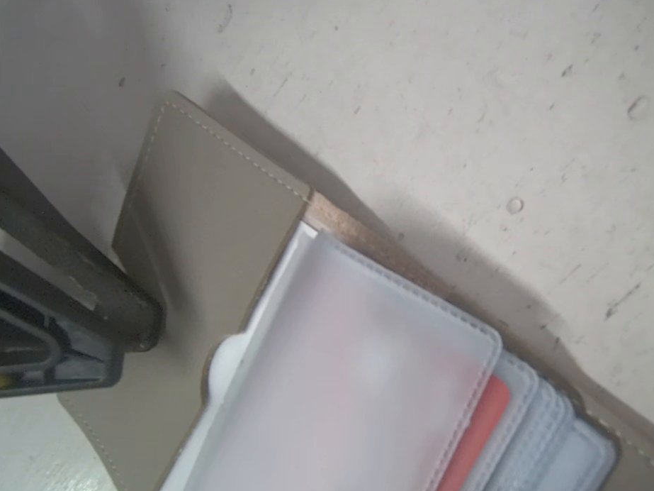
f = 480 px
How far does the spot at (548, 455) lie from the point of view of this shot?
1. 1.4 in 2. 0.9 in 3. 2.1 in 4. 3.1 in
4
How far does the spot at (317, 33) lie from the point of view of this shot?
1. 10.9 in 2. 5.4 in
2
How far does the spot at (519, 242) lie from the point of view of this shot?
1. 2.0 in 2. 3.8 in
2
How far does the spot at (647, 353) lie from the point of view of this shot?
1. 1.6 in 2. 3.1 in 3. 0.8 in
2
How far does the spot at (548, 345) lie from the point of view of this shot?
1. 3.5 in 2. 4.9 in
1
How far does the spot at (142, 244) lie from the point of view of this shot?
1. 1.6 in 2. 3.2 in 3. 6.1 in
3
